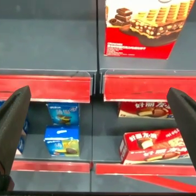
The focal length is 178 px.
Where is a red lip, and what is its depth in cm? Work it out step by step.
Location: (1, 84)
Endpoints: (2, 74), (2, 100)
Apparent span = 100 - 74 = 26 px
Actual span ≈ 3.9 cm
Distance = focal length * actual span / apparent span = 178 * 3.9 / 26 = 26.7 cm
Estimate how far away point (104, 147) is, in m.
0.599
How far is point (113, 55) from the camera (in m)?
0.262
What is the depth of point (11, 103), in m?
0.101
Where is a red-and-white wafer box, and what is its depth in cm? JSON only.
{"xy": [145, 27], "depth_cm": 21.9}
